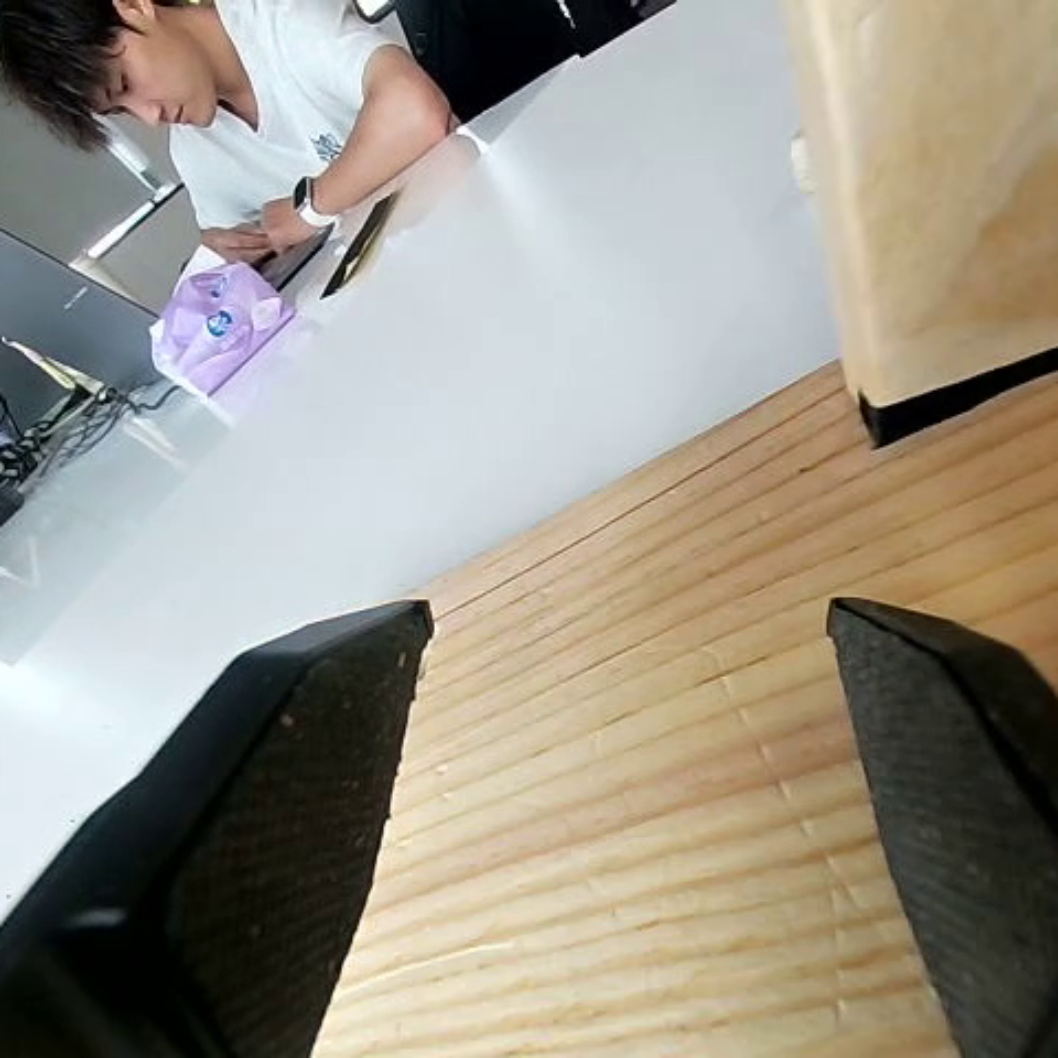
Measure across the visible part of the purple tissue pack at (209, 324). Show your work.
True span ≈ 12.3 cm
Edges: (163, 372), (259, 275)
Apparent span = √((259 − 163)² + (372 − 275)²) = 136 px
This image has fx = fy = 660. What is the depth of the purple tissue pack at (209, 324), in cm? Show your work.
Distance from the camera = focal length × true span / apparent span = 660 × 12.3 / 136 = 59.7 cm
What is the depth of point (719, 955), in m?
0.102
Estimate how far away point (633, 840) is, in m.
0.121
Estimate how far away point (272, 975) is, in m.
0.060
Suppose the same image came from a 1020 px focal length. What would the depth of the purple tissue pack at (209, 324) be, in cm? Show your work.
Distance from the camera = focal length × true span / apparent span = 1020 × 12.3 / 136 = 92.2 cm
